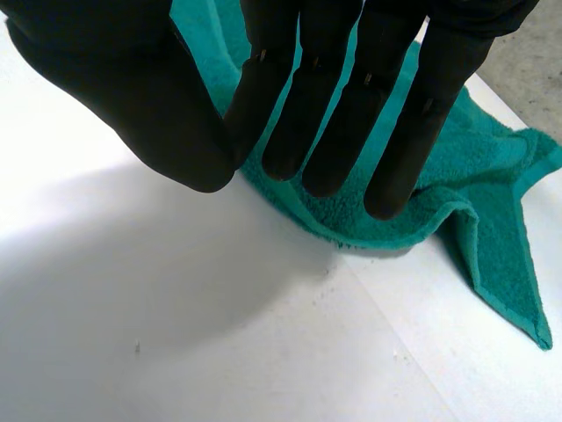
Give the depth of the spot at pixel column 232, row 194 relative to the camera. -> I'd say 6.0 in.
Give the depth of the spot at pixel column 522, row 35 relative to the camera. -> I'd say 20.8 in.
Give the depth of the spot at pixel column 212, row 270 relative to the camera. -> I'd say 5.2 in.
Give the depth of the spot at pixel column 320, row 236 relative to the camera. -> I'd say 6.5 in.
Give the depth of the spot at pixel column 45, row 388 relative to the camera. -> I'd say 3.8 in.
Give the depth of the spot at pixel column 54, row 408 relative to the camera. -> I'd say 3.7 in.
